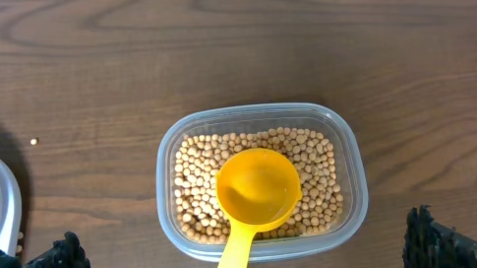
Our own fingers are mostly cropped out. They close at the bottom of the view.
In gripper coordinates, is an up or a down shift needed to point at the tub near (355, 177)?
down
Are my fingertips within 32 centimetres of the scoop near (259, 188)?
yes
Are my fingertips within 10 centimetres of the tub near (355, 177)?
no
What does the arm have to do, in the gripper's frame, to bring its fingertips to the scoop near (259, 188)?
right: 1.9 centimetres, down: 6.8 centimetres, forward: 14.4 centimetres
